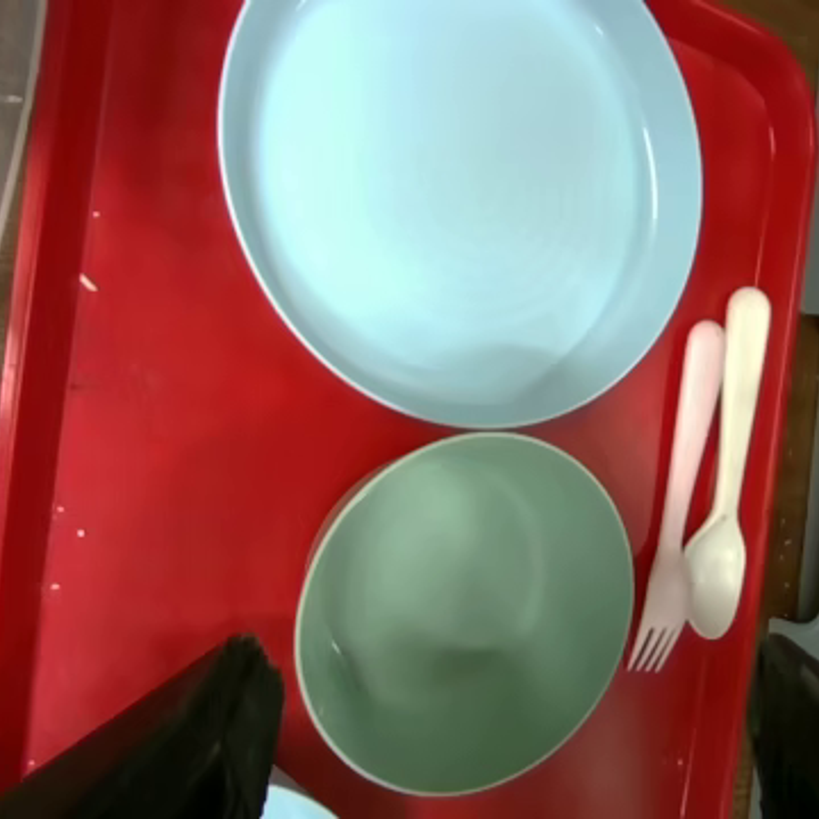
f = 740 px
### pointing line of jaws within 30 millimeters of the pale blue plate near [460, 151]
no

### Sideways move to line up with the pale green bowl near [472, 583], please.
16 millimeters to the left to line up with the pale green bowl near [472, 583].

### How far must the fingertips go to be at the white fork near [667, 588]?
About 239 millimeters straight-line.

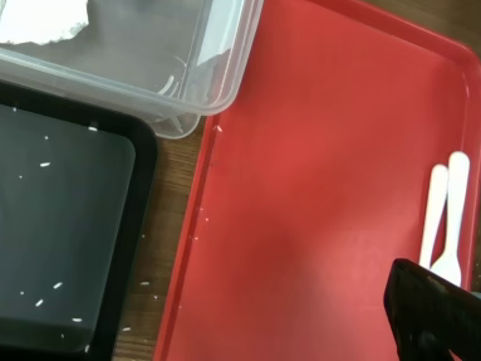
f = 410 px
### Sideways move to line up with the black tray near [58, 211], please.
99 millimeters to the left to line up with the black tray near [58, 211].

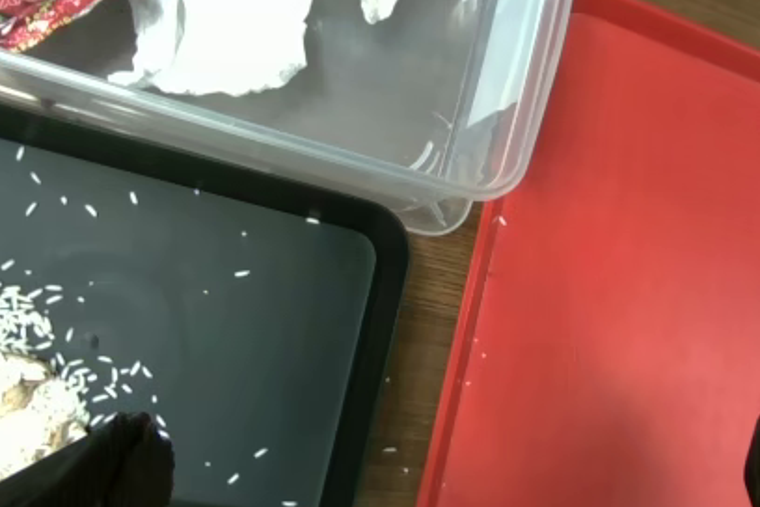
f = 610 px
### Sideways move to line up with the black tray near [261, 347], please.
99 millimeters to the left to line up with the black tray near [261, 347].

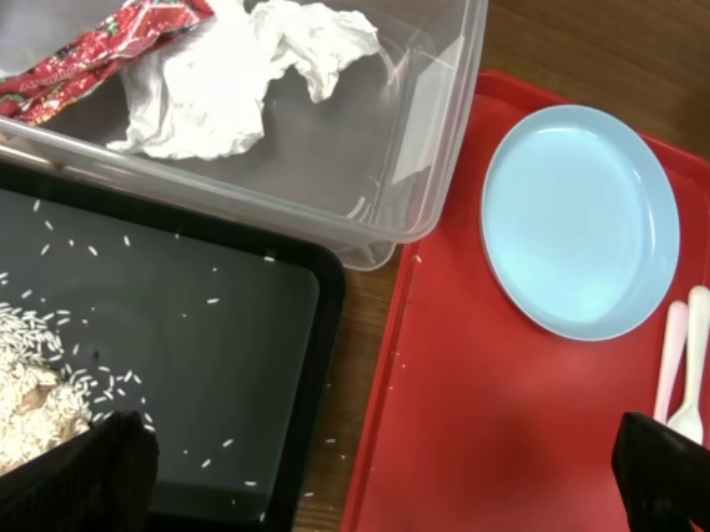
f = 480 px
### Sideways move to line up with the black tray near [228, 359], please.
99 millimeters to the left to line up with the black tray near [228, 359].

